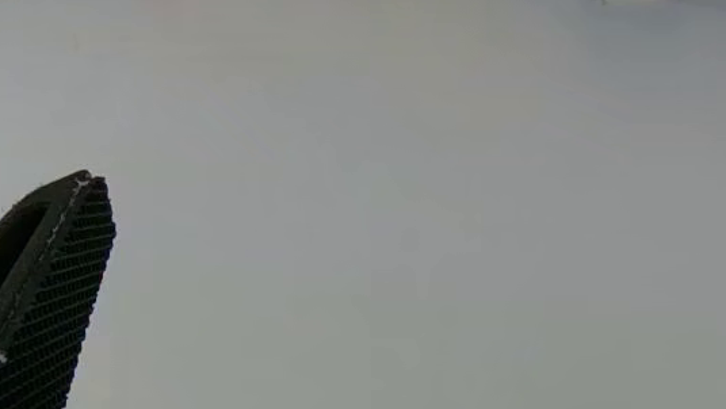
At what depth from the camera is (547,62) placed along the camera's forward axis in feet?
1.50

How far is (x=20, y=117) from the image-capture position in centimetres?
41.3

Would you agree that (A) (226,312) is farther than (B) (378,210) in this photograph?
No

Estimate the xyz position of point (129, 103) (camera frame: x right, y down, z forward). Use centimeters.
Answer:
(-11.1, -4.8, 42.2)

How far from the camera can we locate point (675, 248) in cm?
33.8

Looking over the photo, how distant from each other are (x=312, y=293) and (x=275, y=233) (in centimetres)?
3.8

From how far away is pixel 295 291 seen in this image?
31.7 cm

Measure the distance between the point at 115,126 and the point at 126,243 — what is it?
8.6 cm

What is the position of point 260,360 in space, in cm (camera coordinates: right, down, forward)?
(-3.4, 5.2, 29.0)

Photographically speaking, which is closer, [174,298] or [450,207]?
[174,298]

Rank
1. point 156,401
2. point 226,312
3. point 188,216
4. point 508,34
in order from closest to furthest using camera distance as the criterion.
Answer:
point 156,401 → point 226,312 → point 188,216 → point 508,34

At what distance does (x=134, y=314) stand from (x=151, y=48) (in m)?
0.20

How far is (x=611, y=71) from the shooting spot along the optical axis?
0.45 meters

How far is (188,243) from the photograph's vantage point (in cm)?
34.0

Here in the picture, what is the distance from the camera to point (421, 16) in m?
0.50

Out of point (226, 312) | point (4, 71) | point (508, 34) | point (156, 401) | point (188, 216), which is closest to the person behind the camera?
point (156, 401)

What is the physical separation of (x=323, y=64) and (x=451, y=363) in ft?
0.70

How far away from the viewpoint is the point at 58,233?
108 mm

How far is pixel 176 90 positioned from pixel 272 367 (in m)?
0.19

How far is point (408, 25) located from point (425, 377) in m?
0.26

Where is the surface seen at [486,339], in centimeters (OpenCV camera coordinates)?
(4.2, 4.6, 29.8)

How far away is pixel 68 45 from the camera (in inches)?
18.53
